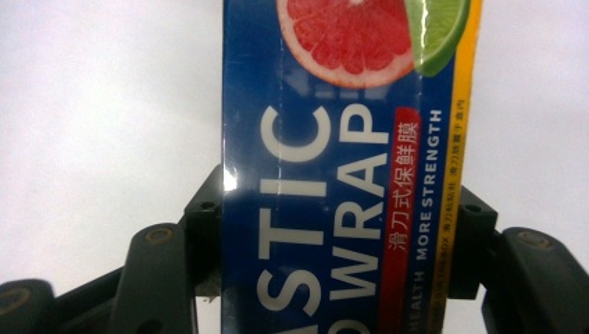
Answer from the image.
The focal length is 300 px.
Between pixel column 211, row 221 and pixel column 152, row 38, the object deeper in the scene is pixel column 152, row 38.
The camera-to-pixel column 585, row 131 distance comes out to 17.6 cm.
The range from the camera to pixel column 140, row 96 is 16.8 cm.
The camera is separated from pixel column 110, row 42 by 16.5 cm.
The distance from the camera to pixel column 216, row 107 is 17.0 cm.
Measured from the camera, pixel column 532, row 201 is 17.8 cm away.
